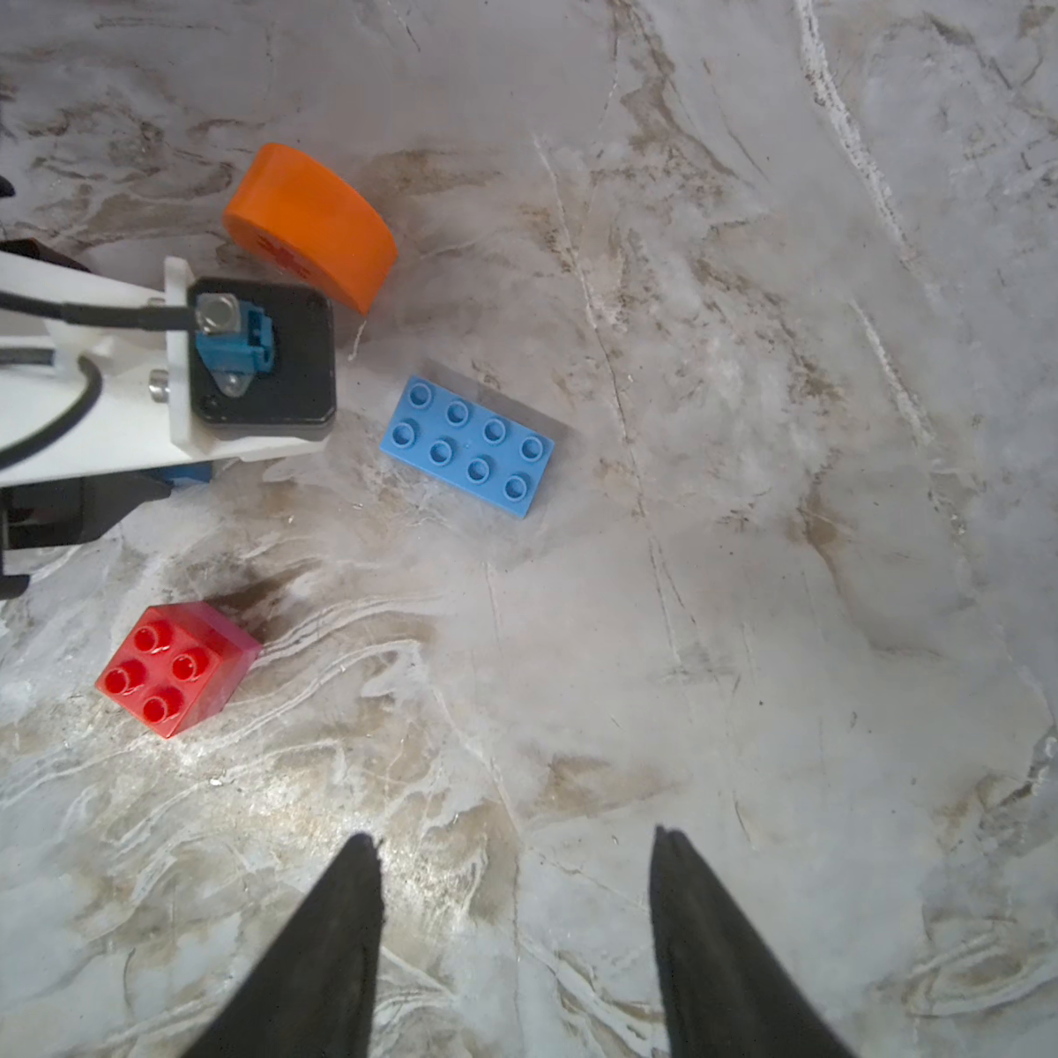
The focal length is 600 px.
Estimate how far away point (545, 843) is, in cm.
24.6
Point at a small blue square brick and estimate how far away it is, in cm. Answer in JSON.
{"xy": [483, 453], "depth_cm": 23.7}
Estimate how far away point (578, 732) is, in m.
0.250
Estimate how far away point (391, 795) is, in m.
0.245
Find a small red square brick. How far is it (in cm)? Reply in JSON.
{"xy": [183, 659], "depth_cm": 20.8}
